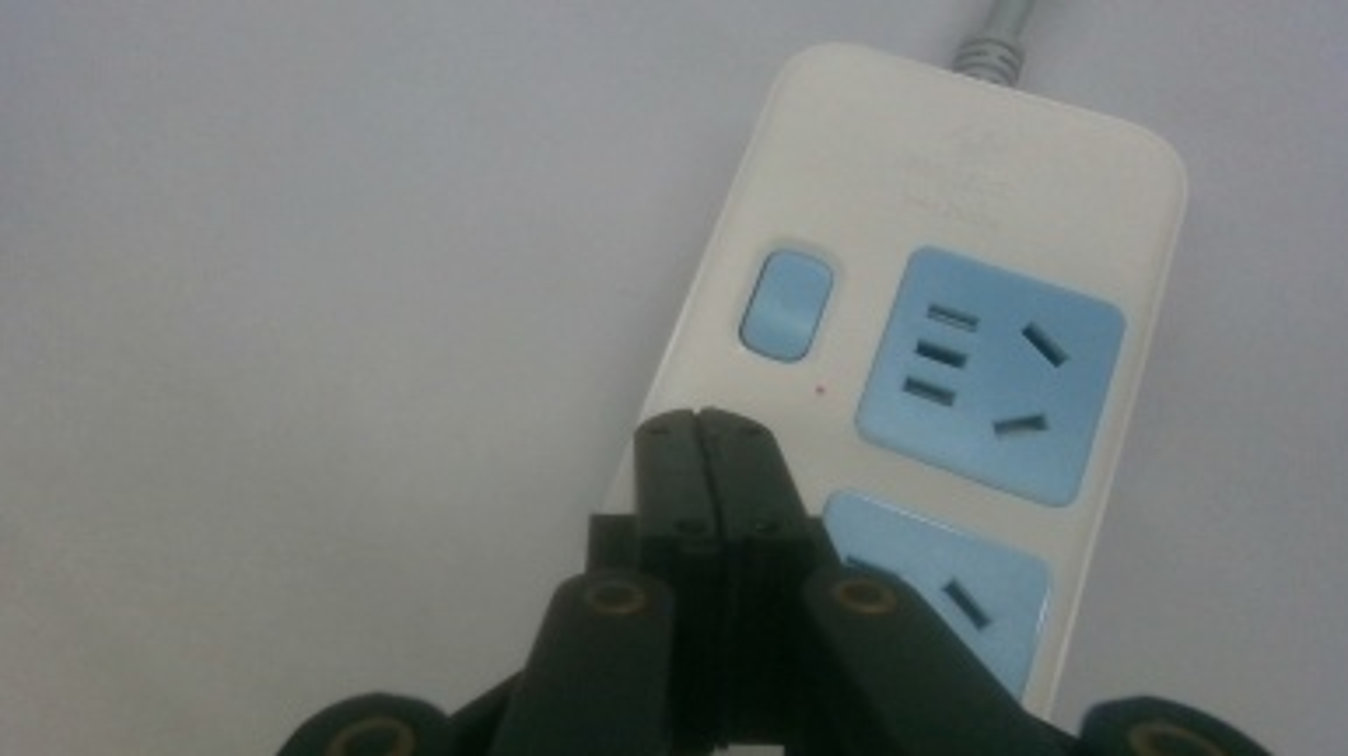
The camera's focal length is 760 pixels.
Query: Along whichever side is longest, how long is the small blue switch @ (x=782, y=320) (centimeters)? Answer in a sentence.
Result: The estimate for the length of the small blue switch @ (x=782, y=320) is 1.7 centimeters.
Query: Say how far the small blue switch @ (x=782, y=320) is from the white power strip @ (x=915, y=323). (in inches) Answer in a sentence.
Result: The real-world distance between the small blue switch @ (x=782, y=320) and the white power strip @ (x=915, y=323) is approximately 0.8 inches.
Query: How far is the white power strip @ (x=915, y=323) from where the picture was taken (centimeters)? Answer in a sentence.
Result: Looking through the camera, the white power strip @ (x=915, y=323) is about 12.0 centimeters away.
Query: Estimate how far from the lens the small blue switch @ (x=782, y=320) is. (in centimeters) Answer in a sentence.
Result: Along the camera's viewing axis, the small blue switch @ (x=782, y=320) is 12.3 centimeters out.
